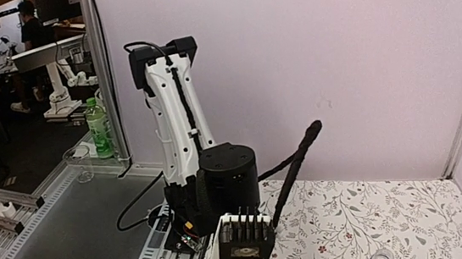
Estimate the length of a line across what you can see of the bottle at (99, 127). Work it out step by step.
Actual size ≈ 20.3 cm
Endpoints: (90, 98), (108, 157)
Size in the image = √((108 - 90)² + (157 - 98)²) = 62 px
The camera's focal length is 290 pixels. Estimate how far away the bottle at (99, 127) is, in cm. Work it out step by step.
Distance = focal length × actual size / size in the image = 290 × 20.3 / 62 = 95.0 cm
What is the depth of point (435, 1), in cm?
46.9
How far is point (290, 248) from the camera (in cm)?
56.1
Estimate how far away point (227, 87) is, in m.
0.71
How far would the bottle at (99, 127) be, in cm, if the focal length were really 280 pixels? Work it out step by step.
Distance = focal length × actual size / size in the image = 280 × 20.3 / 62 = 91.7 cm
